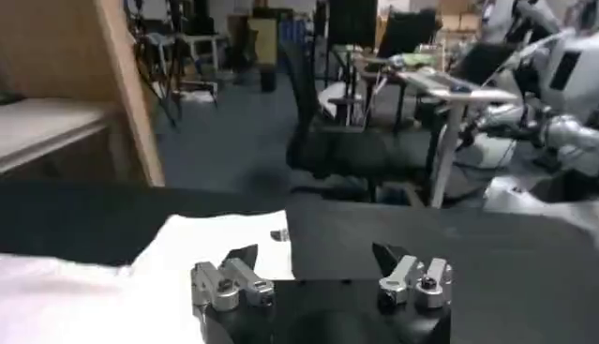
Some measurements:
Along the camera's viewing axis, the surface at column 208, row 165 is 105.7 inches out.
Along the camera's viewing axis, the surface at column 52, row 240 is 16.8 inches out.
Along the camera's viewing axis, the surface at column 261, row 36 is 250.5 inches out.
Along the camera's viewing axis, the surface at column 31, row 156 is 31.7 inches out.
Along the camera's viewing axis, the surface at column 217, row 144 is 123.2 inches out.
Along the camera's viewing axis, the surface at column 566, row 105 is 52.3 inches out.
